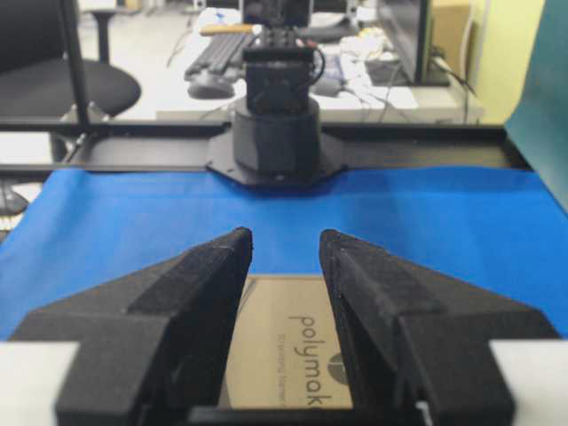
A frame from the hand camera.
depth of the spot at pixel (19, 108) about 119.3 centimetres
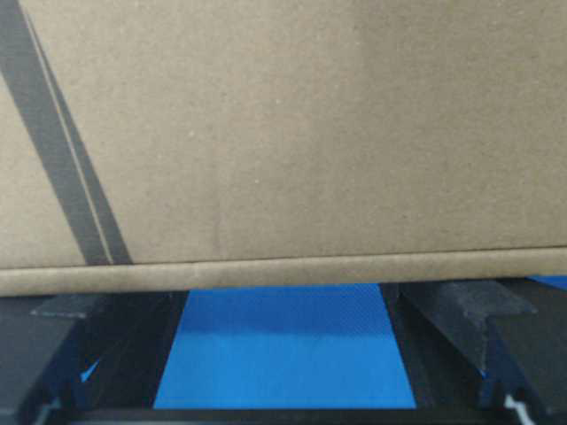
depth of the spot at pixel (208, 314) about 23.7 centimetres
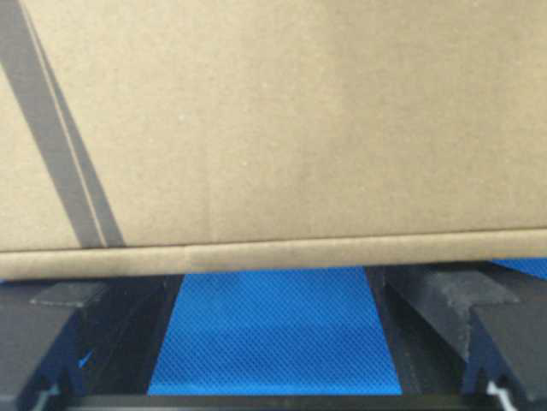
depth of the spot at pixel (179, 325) about 18.3 centimetres
